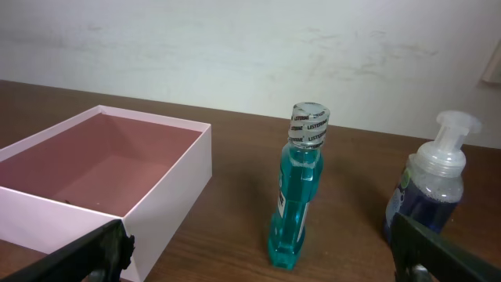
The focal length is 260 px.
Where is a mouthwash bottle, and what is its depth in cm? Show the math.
Position in the image: (301, 163)
Edges: (279, 182), (317, 188)
Size in pixels = sqrt((317 - 279)^2 + (188 - 182)^2) = 38 px
Real size: about 3.3 cm
Depth = focal length * real size / size in pixels = 260 * 3.3 / 38 = 22.6 cm
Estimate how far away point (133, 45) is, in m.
0.62
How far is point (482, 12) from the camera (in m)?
0.46
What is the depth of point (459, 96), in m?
0.53
